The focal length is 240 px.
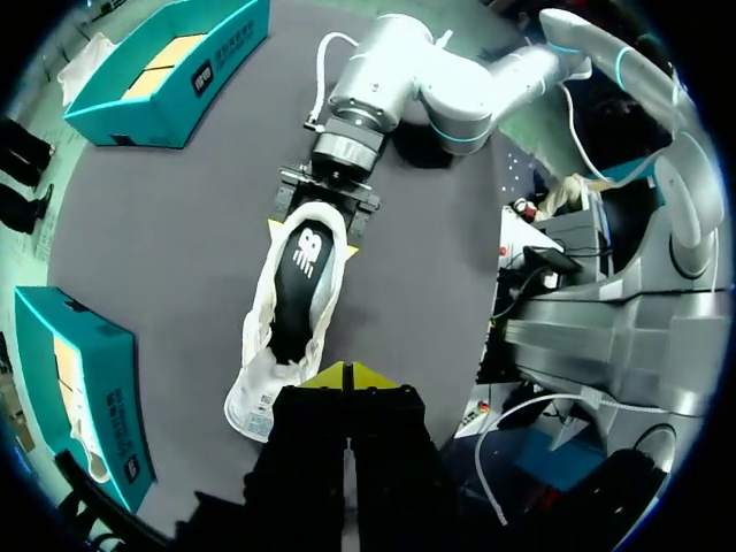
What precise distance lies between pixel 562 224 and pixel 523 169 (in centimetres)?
96.0

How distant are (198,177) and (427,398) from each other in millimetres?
539

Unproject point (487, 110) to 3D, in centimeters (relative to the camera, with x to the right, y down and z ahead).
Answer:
(16.3, -21.0, 22.7)

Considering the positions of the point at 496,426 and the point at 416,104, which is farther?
the point at 496,426

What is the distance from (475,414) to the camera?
0.648 meters

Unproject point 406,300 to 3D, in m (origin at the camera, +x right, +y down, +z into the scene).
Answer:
(0.074, 0.041, 0.382)

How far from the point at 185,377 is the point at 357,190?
1.234 feet

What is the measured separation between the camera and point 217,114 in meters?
0.306

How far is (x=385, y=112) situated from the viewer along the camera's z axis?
236mm

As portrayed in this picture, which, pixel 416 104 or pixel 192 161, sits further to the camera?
pixel 416 104

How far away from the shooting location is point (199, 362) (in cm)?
29.3

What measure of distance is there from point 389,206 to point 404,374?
277mm

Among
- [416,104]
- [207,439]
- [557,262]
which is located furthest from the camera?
[557,262]

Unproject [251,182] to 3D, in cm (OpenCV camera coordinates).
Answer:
(-16.5, -14.1, 32.5)

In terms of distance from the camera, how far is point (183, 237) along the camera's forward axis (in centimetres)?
29.4

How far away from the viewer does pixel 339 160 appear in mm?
214

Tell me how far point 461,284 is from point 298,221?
0.303 meters

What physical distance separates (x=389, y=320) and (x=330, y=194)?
206 mm

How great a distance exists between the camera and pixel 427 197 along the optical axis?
40.1 cm

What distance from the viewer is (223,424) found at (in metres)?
0.294

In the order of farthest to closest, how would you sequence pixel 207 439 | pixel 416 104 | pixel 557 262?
pixel 557 262 → pixel 416 104 → pixel 207 439

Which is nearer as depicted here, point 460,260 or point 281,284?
point 281,284

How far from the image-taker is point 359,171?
23.0cm
